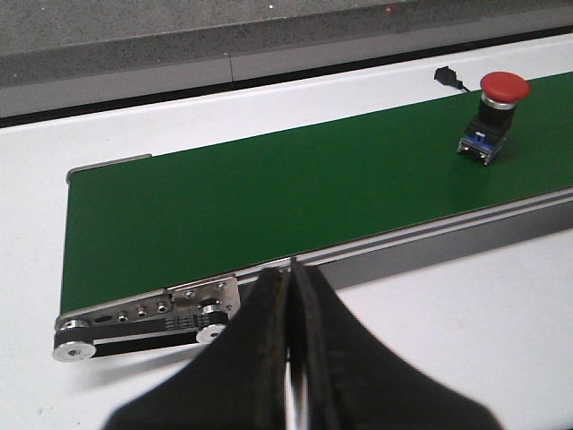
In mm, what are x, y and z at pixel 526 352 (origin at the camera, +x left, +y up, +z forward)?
(-198, -129, 369)

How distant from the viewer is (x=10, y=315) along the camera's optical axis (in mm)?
395

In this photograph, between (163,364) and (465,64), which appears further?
(465,64)

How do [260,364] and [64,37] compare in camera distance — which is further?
[64,37]

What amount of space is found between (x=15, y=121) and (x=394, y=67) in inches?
20.66

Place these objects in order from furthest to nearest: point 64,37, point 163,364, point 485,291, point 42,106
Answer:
point 42,106 → point 64,37 → point 485,291 → point 163,364

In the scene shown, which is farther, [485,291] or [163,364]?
[485,291]

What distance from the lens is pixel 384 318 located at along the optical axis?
39.2 centimetres

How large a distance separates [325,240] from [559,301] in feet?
0.731

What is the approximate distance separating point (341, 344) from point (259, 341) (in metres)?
0.014

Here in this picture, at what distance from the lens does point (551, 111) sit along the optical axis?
0.470m

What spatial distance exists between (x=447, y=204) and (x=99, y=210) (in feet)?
0.989

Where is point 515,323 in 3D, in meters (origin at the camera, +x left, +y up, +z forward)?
(-0.197, -0.110, 0.386)

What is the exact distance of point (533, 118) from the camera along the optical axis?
18.27 inches

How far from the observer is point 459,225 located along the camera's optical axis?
383mm

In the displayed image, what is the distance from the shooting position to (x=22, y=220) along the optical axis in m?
0.468

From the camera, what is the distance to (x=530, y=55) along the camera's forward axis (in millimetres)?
674

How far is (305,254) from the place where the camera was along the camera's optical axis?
35.5 centimetres

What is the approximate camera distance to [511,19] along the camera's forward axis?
66.5 centimetres

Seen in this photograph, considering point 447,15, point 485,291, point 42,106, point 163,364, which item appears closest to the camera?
point 163,364

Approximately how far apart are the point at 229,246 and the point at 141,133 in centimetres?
27.5

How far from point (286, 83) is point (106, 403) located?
45.5 centimetres

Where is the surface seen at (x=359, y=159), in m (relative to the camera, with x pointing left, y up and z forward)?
(-0.069, 0.036, 0.424)
